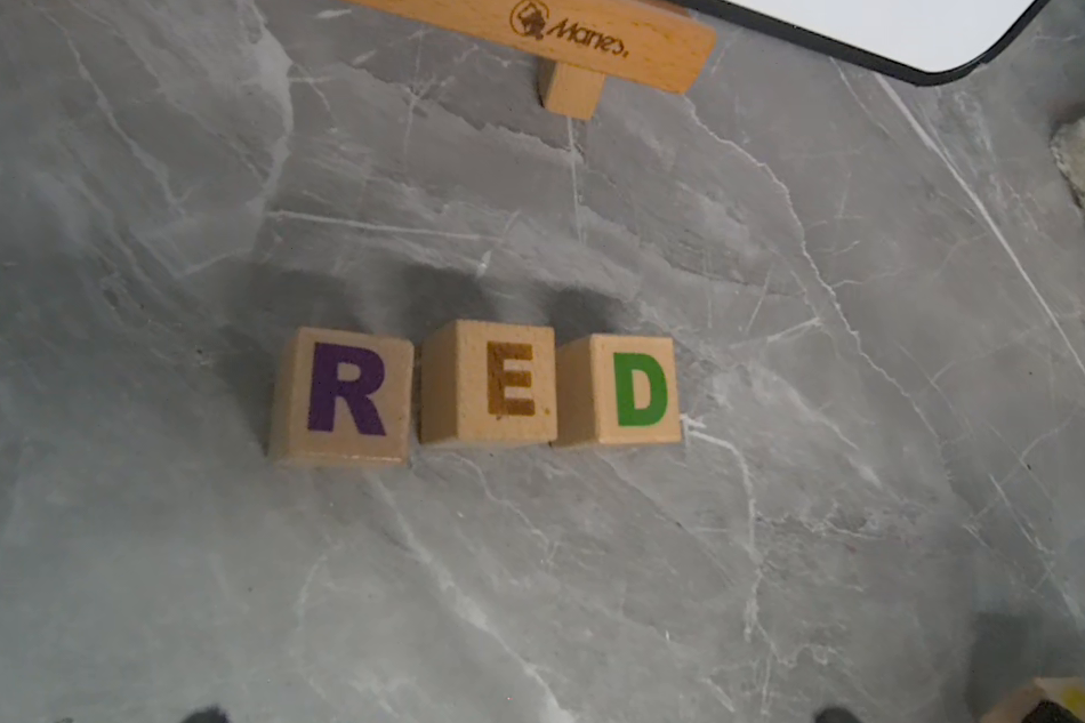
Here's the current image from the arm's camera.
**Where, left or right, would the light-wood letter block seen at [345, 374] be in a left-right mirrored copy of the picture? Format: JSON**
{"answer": "right"}

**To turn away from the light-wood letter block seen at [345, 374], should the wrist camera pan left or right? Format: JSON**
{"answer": "right"}

